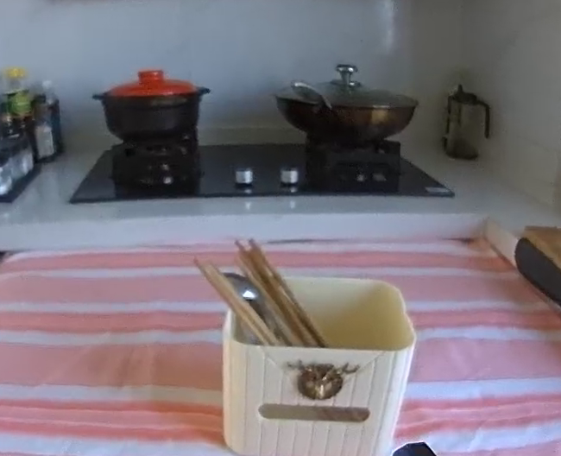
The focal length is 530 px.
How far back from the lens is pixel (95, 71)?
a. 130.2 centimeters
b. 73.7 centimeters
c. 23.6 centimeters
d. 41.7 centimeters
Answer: a. 130.2 centimeters
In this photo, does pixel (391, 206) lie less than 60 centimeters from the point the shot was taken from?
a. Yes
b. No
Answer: b. No
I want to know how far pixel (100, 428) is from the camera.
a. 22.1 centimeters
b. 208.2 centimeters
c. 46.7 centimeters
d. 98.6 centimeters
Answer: c. 46.7 centimeters
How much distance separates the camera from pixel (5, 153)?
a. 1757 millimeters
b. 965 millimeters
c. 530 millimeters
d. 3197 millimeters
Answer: b. 965 millimeters
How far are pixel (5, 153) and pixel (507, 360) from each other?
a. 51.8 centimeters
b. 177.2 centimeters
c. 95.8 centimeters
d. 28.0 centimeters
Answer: c. 95.8 centimeters
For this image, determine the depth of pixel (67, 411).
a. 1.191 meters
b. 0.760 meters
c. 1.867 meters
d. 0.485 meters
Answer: d. 0.485 meters
